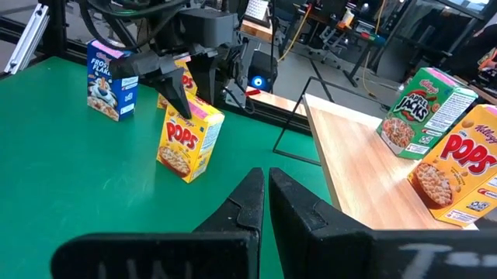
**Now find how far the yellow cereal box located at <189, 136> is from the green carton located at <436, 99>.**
Somewhere around 13.6 inches.

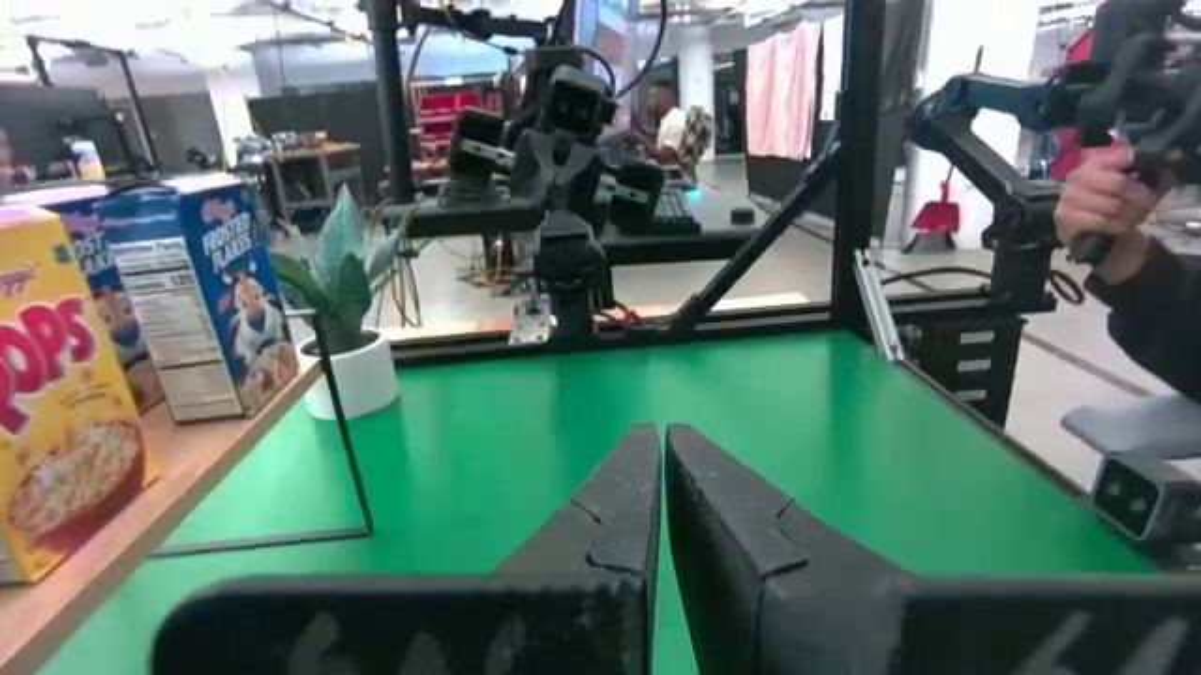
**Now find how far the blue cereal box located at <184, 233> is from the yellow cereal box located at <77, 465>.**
Somewhere around 4.6 inches.

